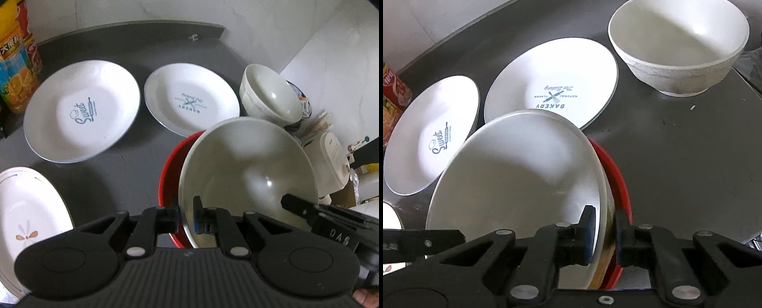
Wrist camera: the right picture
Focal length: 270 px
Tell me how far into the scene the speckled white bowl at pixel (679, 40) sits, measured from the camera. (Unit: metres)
around 0.327m
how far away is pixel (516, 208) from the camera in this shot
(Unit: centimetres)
around 20.9cm
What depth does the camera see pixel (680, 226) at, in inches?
around 9.0in
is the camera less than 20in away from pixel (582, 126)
yes
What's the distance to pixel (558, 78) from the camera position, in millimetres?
around 367mm
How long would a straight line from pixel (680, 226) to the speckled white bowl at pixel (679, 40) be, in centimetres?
around 24.6cm
